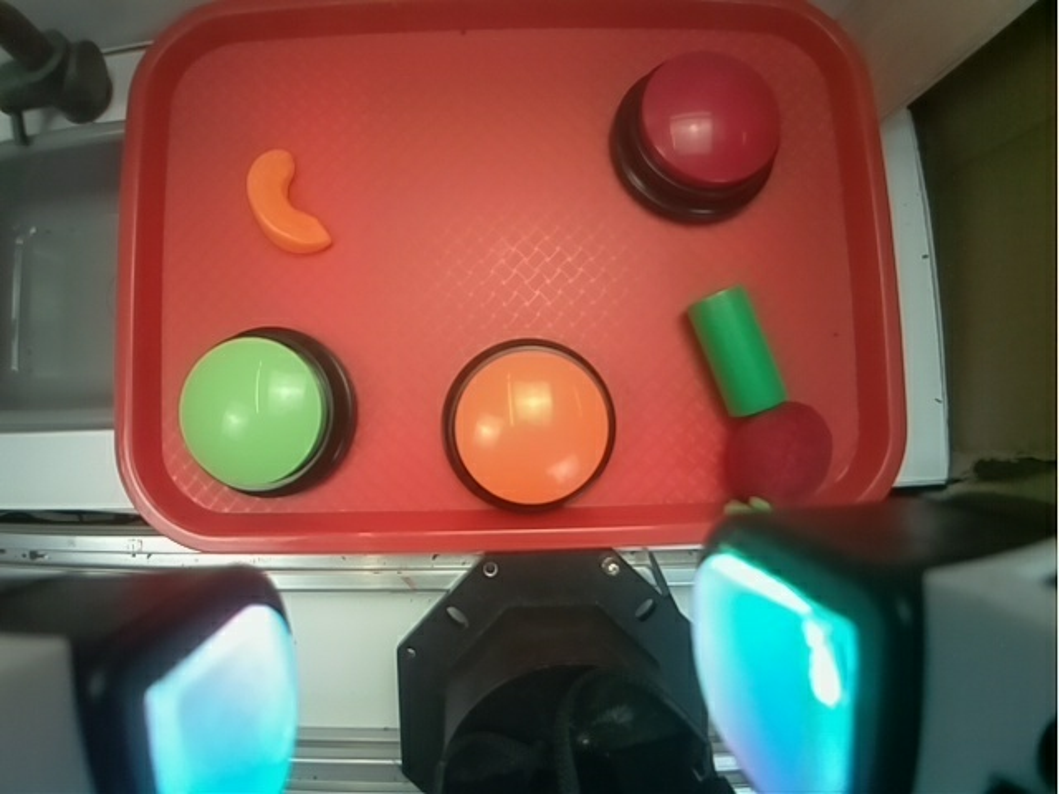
If you packed items into a bag while scanning the picture left to right, would the green button located at 262,412 go in after the red-domed button located at 702,124?
no
A crop window is centered on the red ball. To re-center it on the green button located at 262,412, which way should it slide, left or right?
left
If the image were displayed upside down on a monitor, which of the red-domed button located at 702,124 or the orange-domed button located at 530,422 would a viewer see further down the screen?
the red-domed button
If the camera were pointing due north, would the red-domed button located at 702,124 be east or west of the orange-domed button located at 530,422?
east
